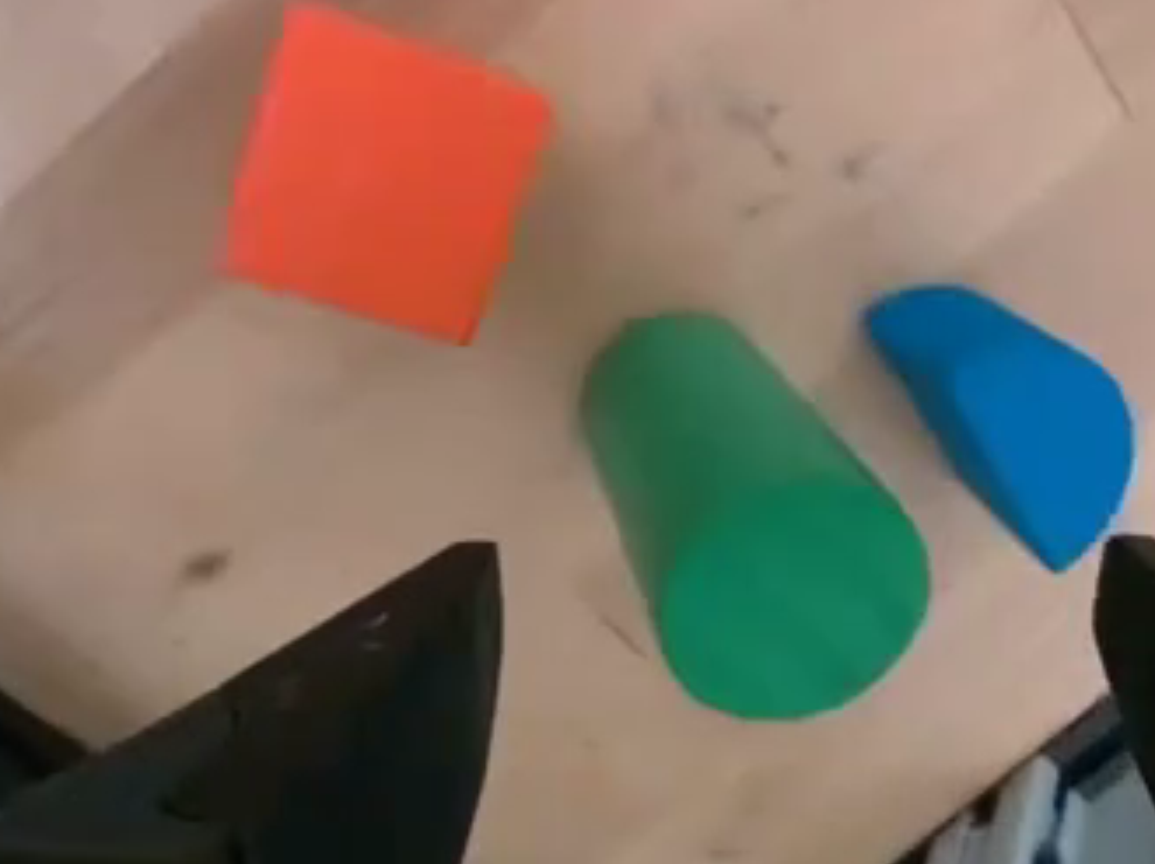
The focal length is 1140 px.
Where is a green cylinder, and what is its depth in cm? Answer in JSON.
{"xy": [750, 515], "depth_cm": 11.8}
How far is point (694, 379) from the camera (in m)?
0.146
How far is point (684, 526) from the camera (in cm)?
12.1
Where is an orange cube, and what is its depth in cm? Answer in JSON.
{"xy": [386, 173], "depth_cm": 12.2}
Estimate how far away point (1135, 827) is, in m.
0.226
